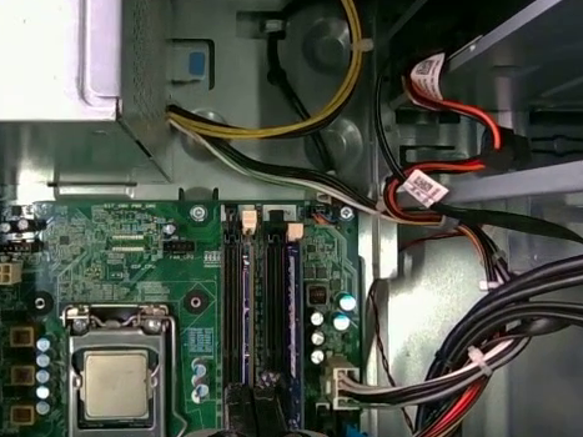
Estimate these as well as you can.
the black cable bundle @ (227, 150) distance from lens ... 23.6 centimetres
